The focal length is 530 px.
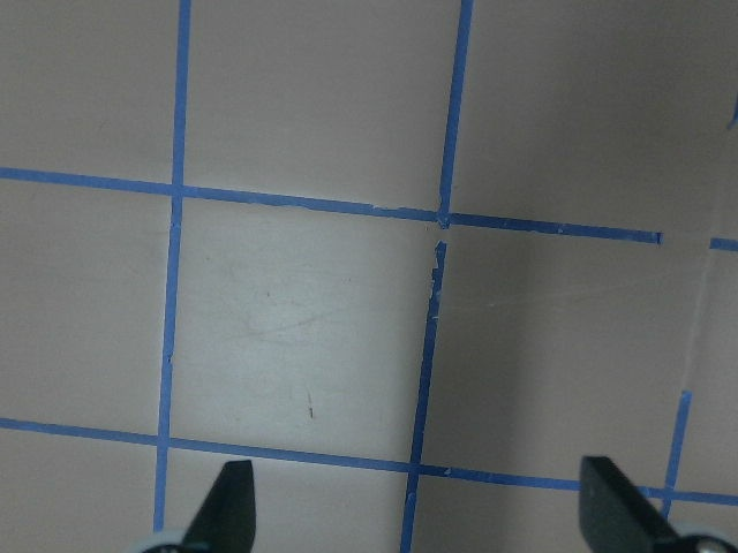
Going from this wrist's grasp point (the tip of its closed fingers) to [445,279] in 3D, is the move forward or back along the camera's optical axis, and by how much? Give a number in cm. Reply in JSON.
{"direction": "forward", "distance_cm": 31.9}

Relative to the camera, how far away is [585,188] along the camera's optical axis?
465 mm

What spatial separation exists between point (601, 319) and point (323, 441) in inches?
10.94

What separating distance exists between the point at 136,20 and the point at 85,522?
47.2 centimetres

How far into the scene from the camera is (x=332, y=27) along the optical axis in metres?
0.454

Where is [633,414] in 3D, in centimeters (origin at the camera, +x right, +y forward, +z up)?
(24.0, 49.0, -12.4)

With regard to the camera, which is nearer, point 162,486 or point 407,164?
point 407,164

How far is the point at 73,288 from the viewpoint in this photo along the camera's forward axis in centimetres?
49.0

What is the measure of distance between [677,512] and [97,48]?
673mm

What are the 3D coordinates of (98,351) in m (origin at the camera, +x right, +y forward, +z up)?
(-0.255, 0.498, -0.068)

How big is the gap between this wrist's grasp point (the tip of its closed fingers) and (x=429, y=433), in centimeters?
35.2

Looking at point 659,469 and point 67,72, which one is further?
point 659,469

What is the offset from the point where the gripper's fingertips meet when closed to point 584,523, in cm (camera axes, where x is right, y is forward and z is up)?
(4.4, -1.7, -0.8)

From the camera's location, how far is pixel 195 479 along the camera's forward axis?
512mm

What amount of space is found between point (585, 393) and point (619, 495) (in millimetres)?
396

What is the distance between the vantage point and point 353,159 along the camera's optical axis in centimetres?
46.8

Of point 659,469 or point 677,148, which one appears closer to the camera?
point 677,148

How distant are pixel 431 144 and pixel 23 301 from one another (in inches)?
15.73

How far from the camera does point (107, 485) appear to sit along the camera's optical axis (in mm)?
515

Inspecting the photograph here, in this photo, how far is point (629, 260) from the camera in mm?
472

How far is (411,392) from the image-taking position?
0.494m

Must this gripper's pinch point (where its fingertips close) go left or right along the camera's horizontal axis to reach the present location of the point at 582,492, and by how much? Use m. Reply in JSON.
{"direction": "right", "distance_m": 0.044}

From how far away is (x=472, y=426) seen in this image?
0.497m

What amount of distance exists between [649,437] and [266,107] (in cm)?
45.6

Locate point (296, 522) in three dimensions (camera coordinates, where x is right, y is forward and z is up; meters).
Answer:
(-0.072, 0.515, -0.235)
